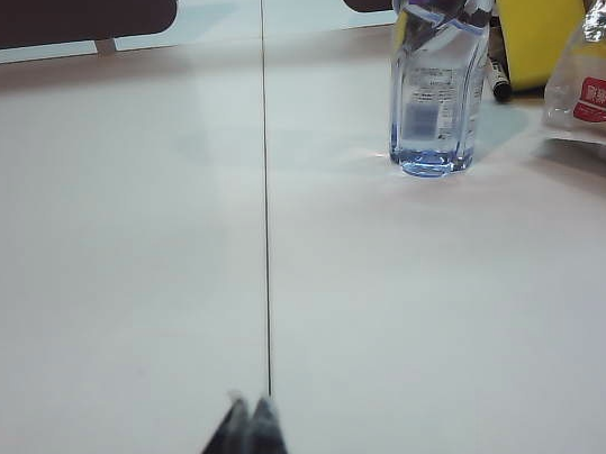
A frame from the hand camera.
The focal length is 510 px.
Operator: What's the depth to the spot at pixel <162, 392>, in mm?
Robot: 247 mm
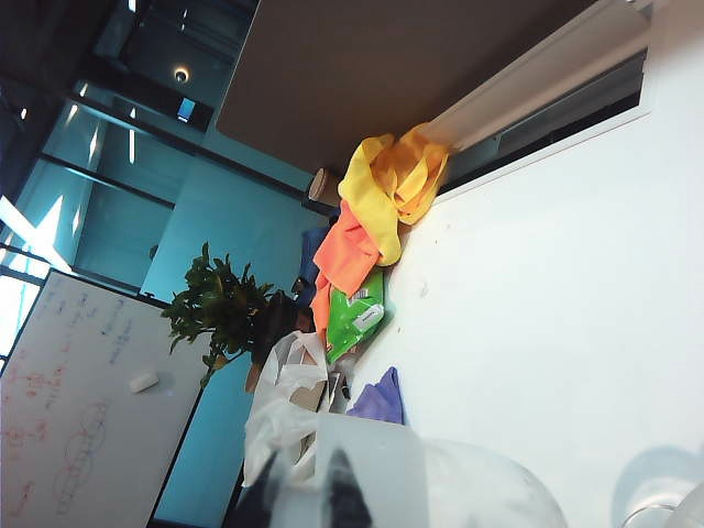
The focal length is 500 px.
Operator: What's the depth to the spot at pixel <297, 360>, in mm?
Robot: 824 mm
